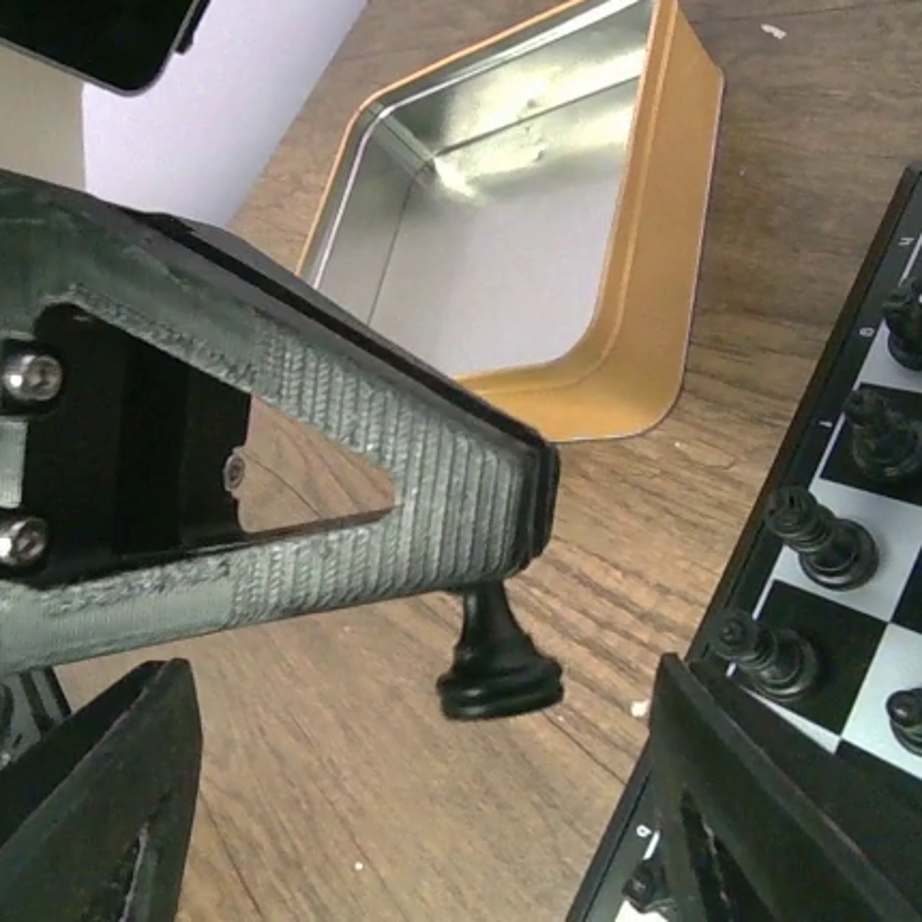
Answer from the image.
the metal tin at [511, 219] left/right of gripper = right
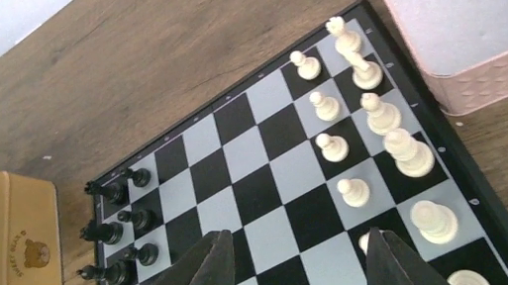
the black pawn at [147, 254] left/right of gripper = left
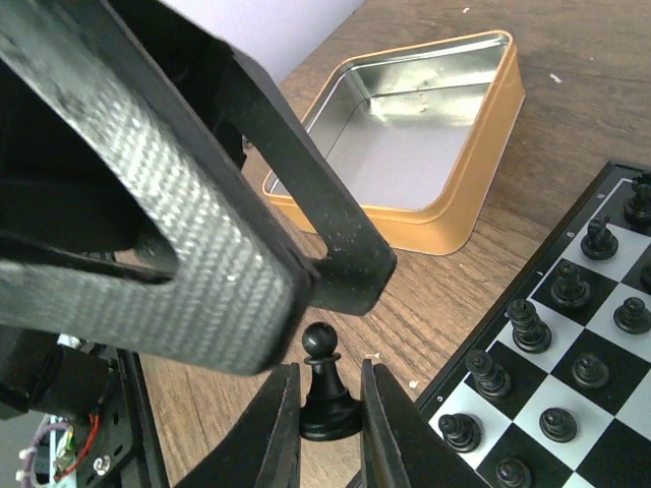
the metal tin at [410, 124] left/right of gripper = right
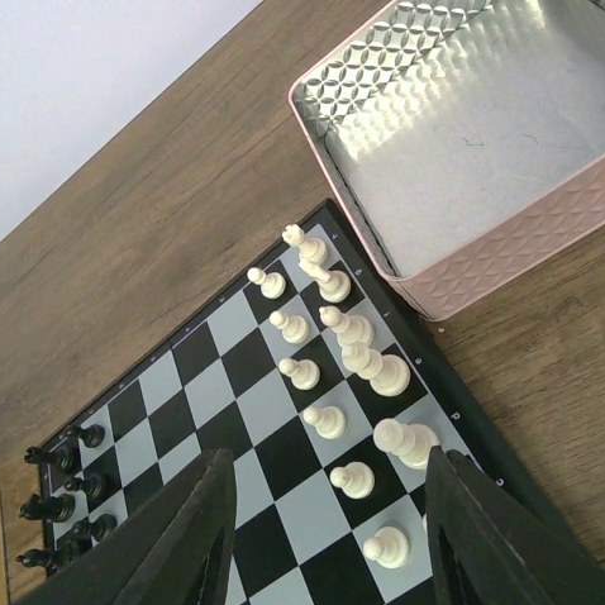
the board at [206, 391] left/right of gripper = left
